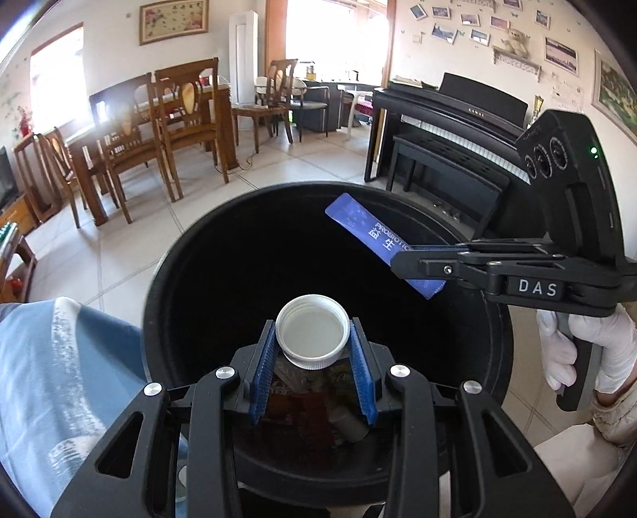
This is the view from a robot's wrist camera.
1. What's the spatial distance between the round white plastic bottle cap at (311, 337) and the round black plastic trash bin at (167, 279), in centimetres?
11.3 centimeters.
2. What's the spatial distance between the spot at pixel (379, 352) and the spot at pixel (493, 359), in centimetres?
13.4 centimeters.
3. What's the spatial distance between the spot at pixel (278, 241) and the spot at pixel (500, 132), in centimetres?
143.3 centimeters.
